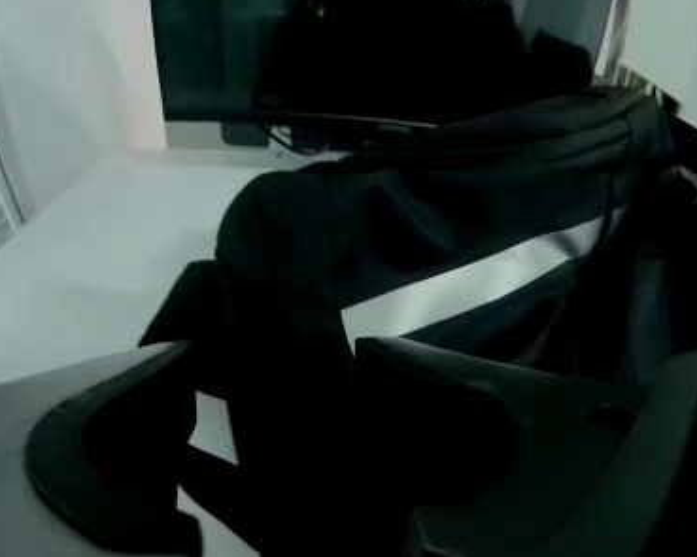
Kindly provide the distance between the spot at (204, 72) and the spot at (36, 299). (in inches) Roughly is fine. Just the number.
13

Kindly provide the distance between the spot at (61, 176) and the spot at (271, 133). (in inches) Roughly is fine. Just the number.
14

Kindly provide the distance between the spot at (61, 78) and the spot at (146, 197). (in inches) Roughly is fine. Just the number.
10

